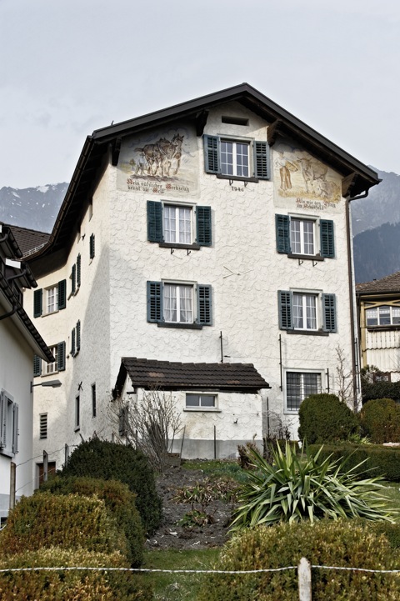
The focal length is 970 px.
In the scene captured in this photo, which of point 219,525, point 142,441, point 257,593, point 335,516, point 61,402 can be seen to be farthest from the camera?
point 61,402

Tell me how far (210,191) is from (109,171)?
3620 mm

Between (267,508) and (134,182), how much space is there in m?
19.8

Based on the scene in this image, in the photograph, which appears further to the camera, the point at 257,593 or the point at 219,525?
the point at 219,525

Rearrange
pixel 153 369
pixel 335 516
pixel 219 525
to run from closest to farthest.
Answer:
pixel 335 516 → pixel 219 525 → pixel 153 369

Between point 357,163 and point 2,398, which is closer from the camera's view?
point 2,398

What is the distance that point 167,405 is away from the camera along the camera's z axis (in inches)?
1091

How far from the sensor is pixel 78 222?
124 feet

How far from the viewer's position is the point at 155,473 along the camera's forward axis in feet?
67.8

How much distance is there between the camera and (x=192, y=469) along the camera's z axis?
24.0m

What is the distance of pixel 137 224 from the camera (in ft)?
104

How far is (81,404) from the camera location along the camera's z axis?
1420 inches

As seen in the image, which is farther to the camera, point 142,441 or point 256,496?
point 142,441

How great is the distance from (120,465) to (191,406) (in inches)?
551

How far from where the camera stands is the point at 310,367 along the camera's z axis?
109 ft

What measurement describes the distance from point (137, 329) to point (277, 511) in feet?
58.3

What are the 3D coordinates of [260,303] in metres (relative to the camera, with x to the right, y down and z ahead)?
(2.06, 0.09, 32.97)

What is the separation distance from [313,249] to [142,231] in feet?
21.4

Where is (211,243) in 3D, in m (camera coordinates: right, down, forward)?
(0.38, -1.92, 32.72)

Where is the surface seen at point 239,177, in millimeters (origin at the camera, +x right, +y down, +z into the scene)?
(1374, -4252, 33500)

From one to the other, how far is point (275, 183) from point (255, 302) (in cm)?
442

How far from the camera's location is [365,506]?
45.6 ft

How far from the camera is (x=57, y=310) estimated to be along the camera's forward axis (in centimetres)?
4122
